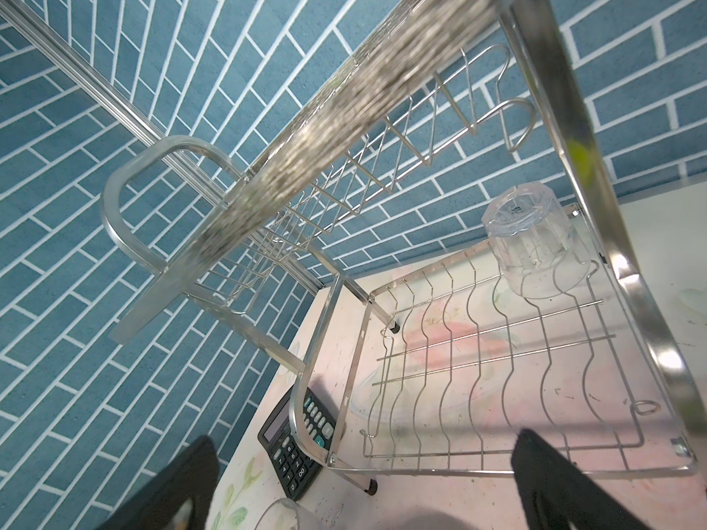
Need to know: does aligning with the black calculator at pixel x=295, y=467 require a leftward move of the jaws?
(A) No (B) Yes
B

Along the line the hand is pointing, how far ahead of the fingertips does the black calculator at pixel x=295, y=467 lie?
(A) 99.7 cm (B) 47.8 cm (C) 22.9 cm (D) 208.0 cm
C

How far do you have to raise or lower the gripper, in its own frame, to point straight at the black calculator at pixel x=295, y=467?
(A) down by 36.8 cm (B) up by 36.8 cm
A

